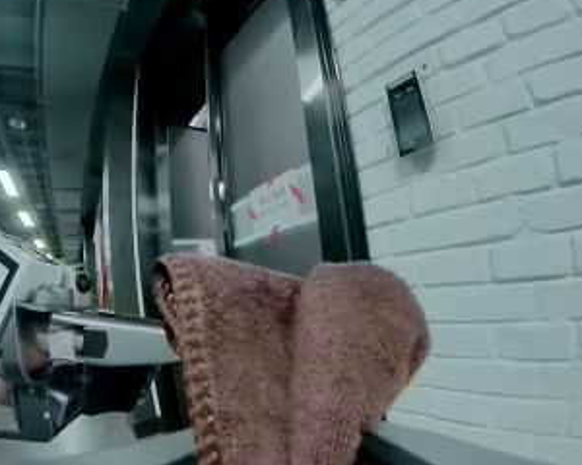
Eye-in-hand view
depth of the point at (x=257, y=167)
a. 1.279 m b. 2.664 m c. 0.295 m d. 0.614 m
a
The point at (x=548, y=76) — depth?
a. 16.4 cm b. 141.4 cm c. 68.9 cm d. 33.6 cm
d
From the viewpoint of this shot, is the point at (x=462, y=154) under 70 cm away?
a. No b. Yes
b
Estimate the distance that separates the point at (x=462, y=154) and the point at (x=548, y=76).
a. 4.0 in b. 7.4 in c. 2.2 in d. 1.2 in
b
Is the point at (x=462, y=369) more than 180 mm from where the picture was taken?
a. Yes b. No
a
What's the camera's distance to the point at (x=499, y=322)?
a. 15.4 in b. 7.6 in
a
